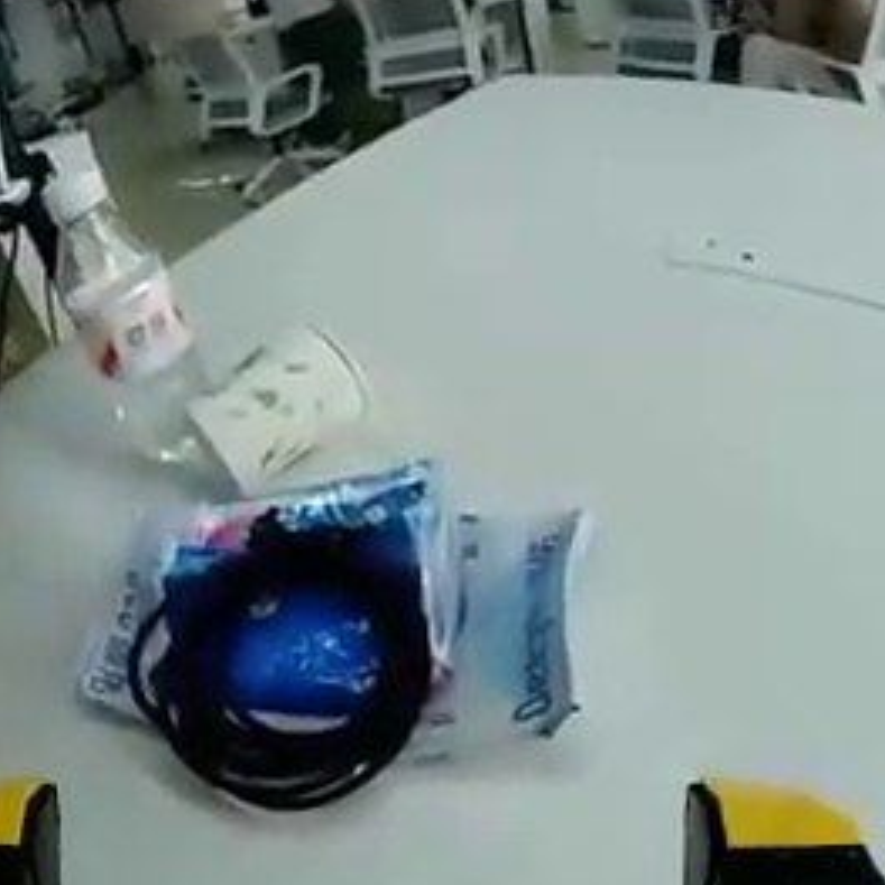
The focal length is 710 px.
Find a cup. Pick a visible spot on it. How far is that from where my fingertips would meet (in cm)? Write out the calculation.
Where the fingertips would meet: at (408, 766), depth ~ 12.8 cm
Cup: at (294, 395), depth ~ 34.6 cm
Forward = object depth - fingertip depth = 34.6 - 12.8 = 21.8 cm
Right of the fingertips ~ -3.8 cm
Down from the fingertips ~ -9.5 cm
Straight-line distance = sqrt(forward**2 + right**2 + down**2) = sqrt(21.8**2 + (-3.8)**2 + (-9.5)**2) = 24.1 cm
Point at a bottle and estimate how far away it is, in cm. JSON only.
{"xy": [112, 284], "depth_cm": 33.8}
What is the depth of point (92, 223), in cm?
32.8
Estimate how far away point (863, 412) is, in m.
0.301
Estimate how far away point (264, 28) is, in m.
3.138
